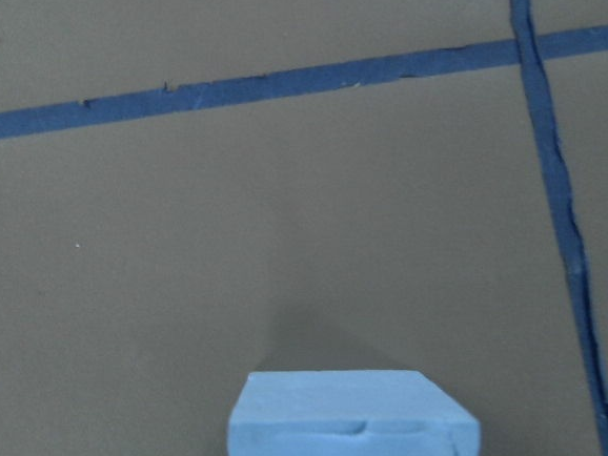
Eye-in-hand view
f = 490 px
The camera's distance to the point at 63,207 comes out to 184 millimeters.
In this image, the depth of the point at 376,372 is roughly 174 millimeters.
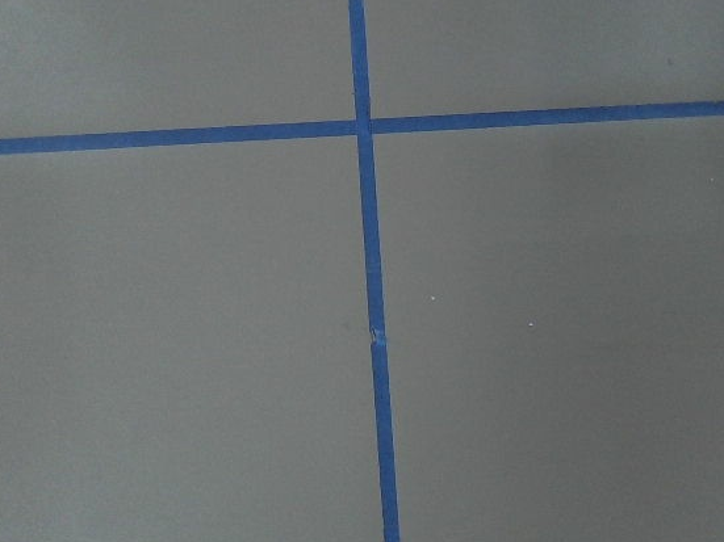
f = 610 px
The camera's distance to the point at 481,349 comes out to 398 millimeters.
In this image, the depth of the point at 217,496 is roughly 393 millimeters.
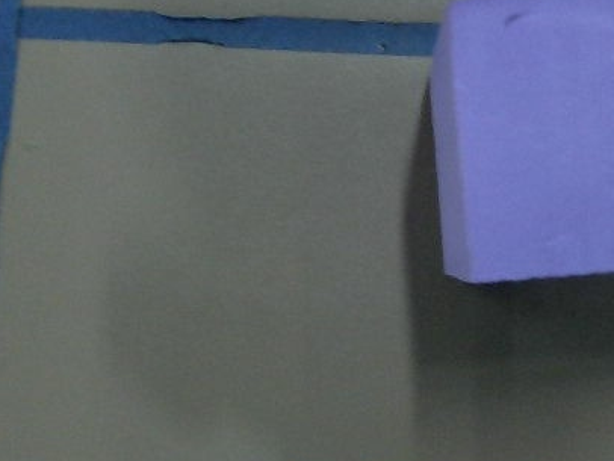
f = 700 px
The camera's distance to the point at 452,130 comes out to 148 millimeters.
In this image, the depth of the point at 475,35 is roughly 141 millimeters.
